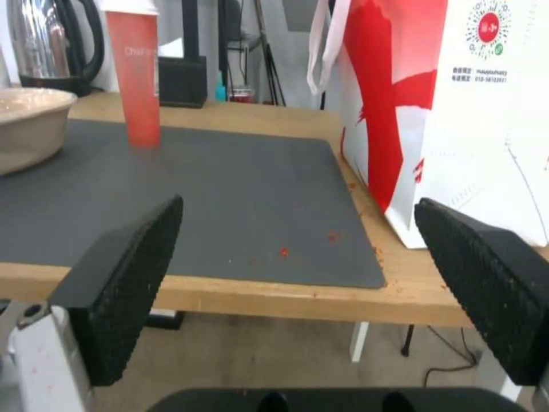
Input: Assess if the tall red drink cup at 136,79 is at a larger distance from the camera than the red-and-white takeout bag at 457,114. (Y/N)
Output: Y
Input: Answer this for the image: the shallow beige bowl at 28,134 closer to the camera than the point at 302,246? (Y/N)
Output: N
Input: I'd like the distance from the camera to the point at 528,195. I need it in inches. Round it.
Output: 13 inches
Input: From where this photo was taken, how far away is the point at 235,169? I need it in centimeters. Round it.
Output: 49 centimeters
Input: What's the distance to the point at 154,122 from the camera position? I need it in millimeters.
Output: 527 millimeters
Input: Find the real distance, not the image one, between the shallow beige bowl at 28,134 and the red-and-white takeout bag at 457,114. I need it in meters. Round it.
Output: 0.57 meters
